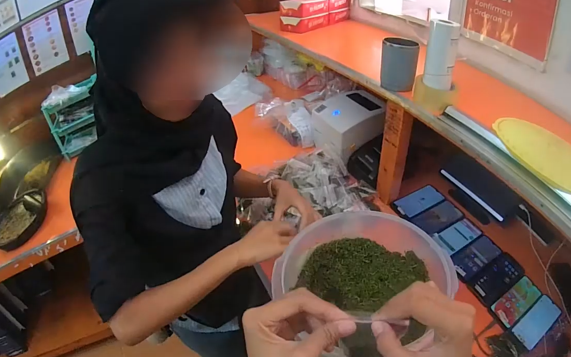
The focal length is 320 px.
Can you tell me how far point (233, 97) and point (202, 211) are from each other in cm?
93.1

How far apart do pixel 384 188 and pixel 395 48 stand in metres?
0.382

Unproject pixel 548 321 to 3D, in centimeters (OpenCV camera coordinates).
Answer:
(59.6, 30.6, 48.2)

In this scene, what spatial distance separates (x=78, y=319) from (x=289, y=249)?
5.307 feet

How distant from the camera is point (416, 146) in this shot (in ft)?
3.328

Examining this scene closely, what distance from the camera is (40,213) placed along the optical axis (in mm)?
1004

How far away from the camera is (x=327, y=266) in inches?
20.45

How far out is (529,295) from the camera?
552 mm

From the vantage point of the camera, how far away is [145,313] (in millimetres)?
414

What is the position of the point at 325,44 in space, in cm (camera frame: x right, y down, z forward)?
(16.6, -60.8, 133.7)

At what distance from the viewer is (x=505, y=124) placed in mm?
504

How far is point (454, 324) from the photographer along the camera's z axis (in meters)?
0.205

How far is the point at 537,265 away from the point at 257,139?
37.49 inches

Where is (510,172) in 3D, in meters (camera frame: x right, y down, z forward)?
(0.385, -0.023, 0.453)

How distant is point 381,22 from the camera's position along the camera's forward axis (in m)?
1.217

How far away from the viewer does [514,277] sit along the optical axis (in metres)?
0.597

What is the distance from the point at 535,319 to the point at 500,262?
17.7cm
